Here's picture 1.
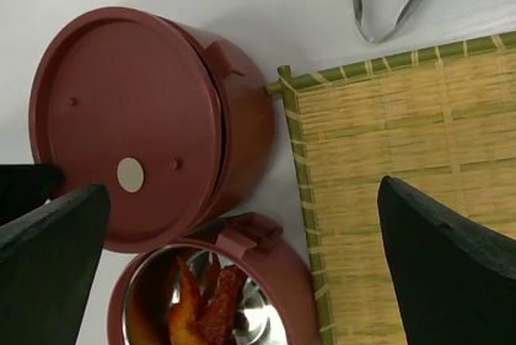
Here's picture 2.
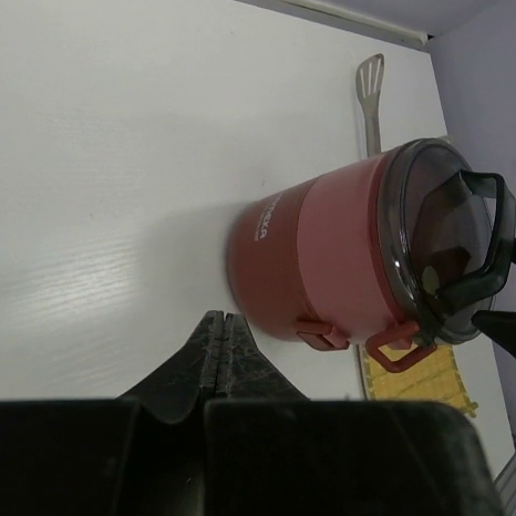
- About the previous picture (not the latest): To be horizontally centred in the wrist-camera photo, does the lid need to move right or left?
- right
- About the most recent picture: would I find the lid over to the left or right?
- right
